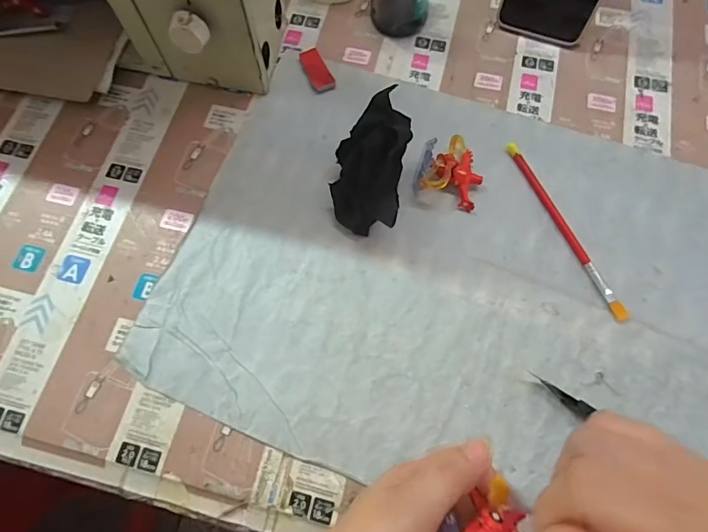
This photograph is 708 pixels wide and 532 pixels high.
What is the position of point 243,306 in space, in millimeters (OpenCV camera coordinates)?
(-79, 29, 307)

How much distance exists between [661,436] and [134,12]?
402 millimetres

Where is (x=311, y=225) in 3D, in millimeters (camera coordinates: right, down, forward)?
(-33, -30, 328)

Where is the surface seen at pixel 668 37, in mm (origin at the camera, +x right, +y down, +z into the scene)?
(283, -205, 387)

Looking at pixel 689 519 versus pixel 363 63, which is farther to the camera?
pixel 363 63

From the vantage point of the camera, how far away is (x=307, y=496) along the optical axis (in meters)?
0.267

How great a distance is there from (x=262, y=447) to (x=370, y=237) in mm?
162

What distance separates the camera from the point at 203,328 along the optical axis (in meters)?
0.302

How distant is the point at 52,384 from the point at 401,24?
0.389 metres

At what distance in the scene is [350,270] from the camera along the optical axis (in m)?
0.316

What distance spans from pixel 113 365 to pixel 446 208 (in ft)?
0.867

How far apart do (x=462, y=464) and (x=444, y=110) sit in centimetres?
27.9

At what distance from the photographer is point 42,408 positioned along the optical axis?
0.285 meters

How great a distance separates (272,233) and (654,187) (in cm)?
29.9

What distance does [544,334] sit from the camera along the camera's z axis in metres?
0.299

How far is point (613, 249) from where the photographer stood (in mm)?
318

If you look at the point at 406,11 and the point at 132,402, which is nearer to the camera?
the point at 132,402

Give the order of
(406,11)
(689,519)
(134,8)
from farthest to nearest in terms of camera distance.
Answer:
(406,11), (134,8), (689,519)

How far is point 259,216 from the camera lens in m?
0.332

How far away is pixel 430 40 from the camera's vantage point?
1.278 feet

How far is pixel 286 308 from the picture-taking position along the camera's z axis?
30.6cm

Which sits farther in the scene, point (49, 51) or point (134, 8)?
point (49, 51)

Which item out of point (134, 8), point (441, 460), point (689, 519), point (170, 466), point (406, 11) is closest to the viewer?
point (689, 519)
